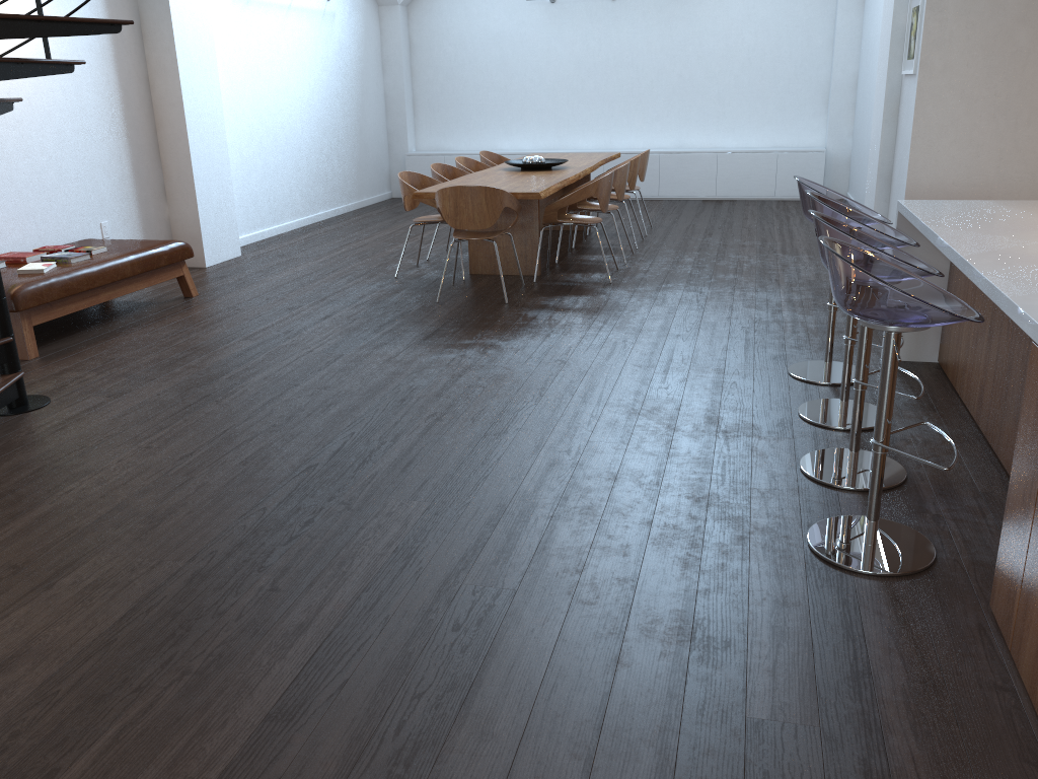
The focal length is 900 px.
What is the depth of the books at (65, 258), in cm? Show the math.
Edges: (40, 259), (90, 256)
Real size: about 33.5 cm
Size in the image = sqrt((90 - 40)^2 + (259 - 256)^2) = 50 px
Depth = focal length * real size / size in the image = 900 * 33.5 / 50 = 603.0 cm
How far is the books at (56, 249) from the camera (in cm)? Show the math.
Edges: (33, 250), (72, 247)
Real size: about 27.9 cm
Size in the image = sqrt((72 - 33)^2 + (250 - 247)^2) = 39 px
Depth = focal length * real size / size in the image = 900 * 27.9 / 39 = 643.8 cm
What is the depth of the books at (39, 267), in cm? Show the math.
Edges: (17, 269), (56, 266)
Real size: about 24.7 cm
Size in the image = sqrt((56 - 17)^2 + (269 - 266)^2) = 39 px
Depth = focal length * real size / size in the image = 900 * 24.7 / 39 = 570.0 cm
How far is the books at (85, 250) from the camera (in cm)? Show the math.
Edges: (62, 250), (107, 248)
Real size: about 31.0 cm
Size in the image = sqrt((107 - 62)^2 + (250 - 248)^2) = 45 px
Depth = focal length * real size / size in the image = 900 * 31.0 / 45 = 620.0 cm
